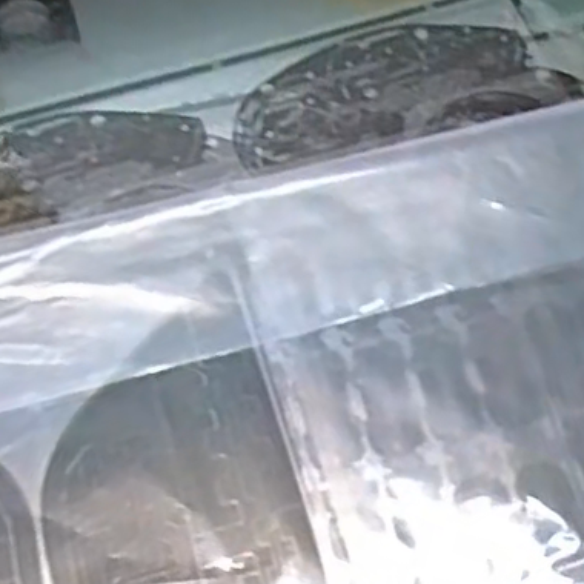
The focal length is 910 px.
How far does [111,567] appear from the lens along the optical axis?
28.7 centimetres

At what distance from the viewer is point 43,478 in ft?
1.00

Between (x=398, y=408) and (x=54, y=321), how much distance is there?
127 millimetres

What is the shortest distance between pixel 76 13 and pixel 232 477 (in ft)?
0.94

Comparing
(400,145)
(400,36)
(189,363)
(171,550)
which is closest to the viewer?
(171,550)

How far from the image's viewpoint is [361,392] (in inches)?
12.54

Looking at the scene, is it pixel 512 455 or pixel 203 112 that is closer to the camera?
pixel 512 455

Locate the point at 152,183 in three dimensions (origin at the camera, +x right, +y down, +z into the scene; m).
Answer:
(-0.055, -0.042, 0.370)

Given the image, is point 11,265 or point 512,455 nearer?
point 512,455

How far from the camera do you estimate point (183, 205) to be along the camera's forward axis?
1.186ft

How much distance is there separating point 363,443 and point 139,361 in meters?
0.09

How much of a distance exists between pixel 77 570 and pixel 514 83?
0.27 meters

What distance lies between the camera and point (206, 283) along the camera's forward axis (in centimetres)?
34.1

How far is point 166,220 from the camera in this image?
1.168 ft

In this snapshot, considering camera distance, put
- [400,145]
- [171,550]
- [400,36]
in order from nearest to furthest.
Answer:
[171,550] < [400,145] < [400,36]

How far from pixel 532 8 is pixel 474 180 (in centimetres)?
11.3

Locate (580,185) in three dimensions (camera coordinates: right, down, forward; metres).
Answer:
(0.112, -0.041, 0.352)

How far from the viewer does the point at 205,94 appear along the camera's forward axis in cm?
39.7

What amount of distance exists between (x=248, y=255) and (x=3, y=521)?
0.418ft

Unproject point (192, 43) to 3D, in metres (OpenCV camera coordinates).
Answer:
(-0.053, -0.133, 0.508)

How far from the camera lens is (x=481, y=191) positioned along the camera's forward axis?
13.89 inches

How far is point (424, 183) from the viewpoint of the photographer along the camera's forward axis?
356 millimetres

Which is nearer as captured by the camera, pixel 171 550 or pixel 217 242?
pixel 171 550
